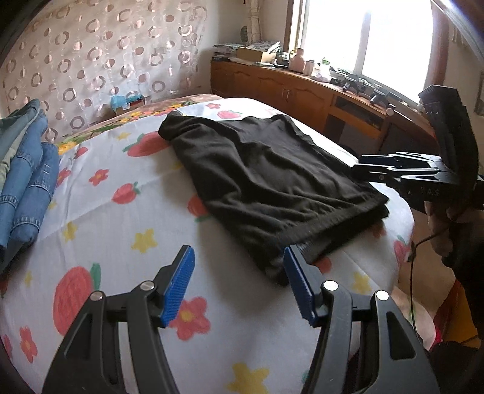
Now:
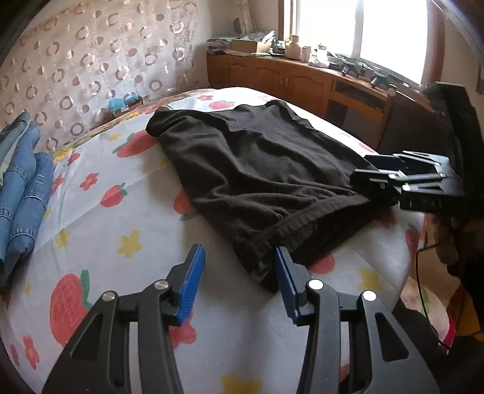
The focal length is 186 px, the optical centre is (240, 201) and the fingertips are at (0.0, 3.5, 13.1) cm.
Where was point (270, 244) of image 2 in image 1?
[281, 248]
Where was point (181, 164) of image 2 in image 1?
[195, 169]
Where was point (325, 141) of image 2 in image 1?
[325, 157]
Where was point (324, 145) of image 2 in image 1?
[324, 161]
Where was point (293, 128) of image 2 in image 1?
[297, 143]
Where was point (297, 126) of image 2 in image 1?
[301, 142]
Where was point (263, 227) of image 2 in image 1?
[275, 233]
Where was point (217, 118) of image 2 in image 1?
[229, 128]
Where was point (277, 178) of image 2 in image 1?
[284, 189]
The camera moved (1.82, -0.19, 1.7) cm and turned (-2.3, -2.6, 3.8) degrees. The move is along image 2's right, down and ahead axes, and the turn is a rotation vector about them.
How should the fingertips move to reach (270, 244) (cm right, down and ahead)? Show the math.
Match in image 1: (281, 248)
Lens distortion: small
Without the rotation = (281, 248) rotated by (2.3, 2.6, -3.8) degrees = (292, 238)
Parallax in x = 292 − 270 = 22 px
Pixels from centre = 292 − 240 = 52 px
Depth = (focal length × move right − pixels from centre × move ahead) ÷ parallax = (186 × 1.82 − 52 × 1.7) ÷ 22 = (338.52 − 88.4) ÷ 22 = 250.12 ÷ 22 = 11.4 cm
Right of the camera = (x − centre x) × depth ÷ focal length = (270 − 240) × 11.4 ÷ 186 = 1.8 cm
Down from the camera = (y − centre y) × depth ÷ focal length = (244 − 201) × 11.4 ÷ 186 = 2.6 cm
Offset = (right, down, depth) − fingertips = (1.8, 2.6, 11.4) − (0.0, 3.5, 13.1) = (1.8, -0.9, -1.7) cm
Between the fingers? maybe
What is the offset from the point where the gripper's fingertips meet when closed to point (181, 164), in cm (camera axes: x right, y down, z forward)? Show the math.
Match in image 1: (195, 169)
Lens distortion: too large to triangulate
Estimated depth ≈ 17.5 cm
Right of the camera ≈ -5.8 cm
Down from the camera ≈ -3.7 cm
Offset = (right, down, depth) − fingertips = (-5.8, -3.7, 17.5) − (0.0, 3.5, 13.1) = (-5.8, -7.2, 4.4) cm
Between the fingers? no
